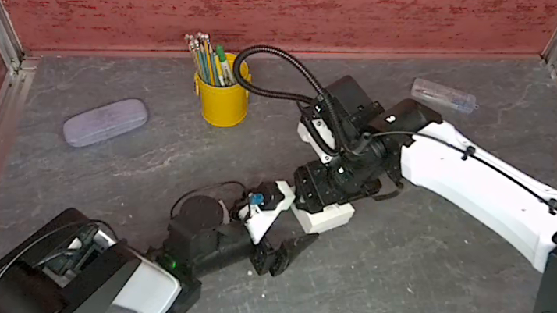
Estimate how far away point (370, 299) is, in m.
0.901
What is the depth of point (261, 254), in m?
0.798
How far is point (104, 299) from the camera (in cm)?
51.3
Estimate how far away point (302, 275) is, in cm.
92.3
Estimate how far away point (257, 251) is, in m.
0.809
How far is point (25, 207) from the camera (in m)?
1.002
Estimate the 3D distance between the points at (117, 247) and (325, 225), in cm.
37.9
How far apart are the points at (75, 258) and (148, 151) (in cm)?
52.8
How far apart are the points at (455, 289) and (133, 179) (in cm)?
58.7
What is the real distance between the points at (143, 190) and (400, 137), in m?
0.563
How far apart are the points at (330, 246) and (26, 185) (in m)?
0.559
